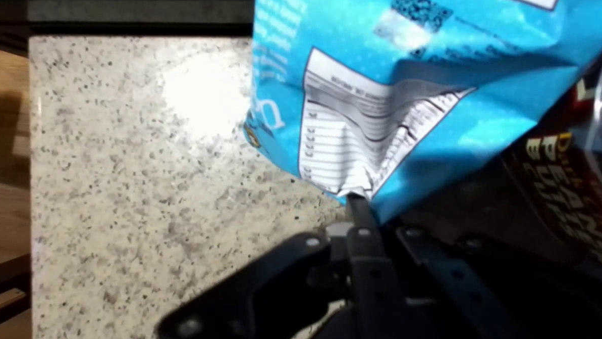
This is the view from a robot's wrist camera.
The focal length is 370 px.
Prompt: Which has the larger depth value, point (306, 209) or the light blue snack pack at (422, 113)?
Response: point (306, 209)

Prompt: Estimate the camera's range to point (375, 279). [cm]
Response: 9.5 cm

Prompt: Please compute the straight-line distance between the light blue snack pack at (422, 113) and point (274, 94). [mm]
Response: 54 mm

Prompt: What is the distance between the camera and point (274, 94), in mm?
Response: 140 mm

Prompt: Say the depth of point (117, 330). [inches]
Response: 9.2 in

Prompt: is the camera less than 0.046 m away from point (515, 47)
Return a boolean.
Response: false

